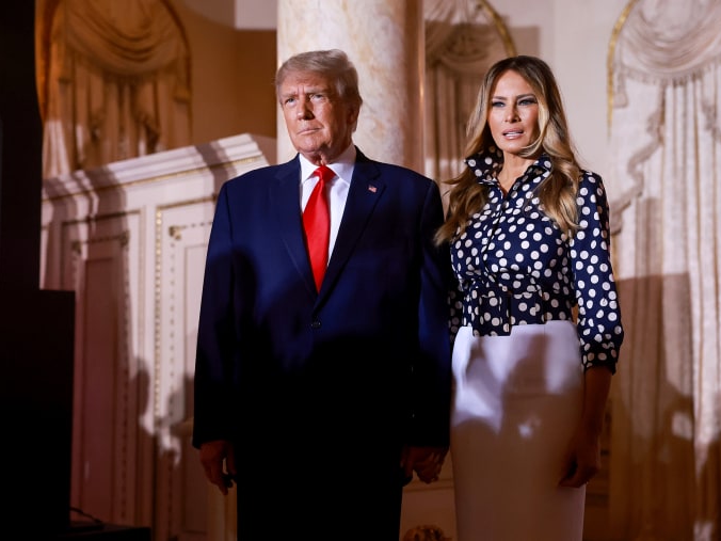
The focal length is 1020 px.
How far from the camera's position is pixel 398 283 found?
8.74ft

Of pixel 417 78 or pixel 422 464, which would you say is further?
pixel 417 78

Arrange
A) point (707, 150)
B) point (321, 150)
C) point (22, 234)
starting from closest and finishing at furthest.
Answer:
point (22, 234) → point (321, 150) → point (707, 150)

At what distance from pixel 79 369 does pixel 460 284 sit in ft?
11.6

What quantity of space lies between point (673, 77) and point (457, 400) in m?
5.06

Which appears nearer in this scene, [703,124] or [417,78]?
[417,78]

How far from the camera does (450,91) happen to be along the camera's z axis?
7748 mm

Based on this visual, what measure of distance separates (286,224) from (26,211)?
2.23 ft

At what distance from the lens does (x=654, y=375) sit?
6.87 m

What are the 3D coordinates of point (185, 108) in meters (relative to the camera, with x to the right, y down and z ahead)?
(-1.44, -1.33, 8.41)

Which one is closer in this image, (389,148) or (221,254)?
(221,254)

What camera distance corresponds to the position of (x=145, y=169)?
5.22 m

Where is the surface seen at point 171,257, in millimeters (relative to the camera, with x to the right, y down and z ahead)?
(-949, -64, 5145)

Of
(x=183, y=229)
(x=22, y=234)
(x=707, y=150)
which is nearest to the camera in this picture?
(x=22, y=234)

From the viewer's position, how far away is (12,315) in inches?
82.8

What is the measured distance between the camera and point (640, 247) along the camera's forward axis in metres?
7.01

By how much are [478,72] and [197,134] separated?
2386 millimetres

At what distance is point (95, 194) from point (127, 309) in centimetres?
71

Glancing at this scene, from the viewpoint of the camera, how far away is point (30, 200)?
7.65ft

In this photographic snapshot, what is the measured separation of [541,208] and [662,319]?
4.58m

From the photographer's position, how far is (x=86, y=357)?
5673mm

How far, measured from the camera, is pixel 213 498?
444 cm

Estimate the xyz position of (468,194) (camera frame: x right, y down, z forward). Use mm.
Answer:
(292, -204, 2763)
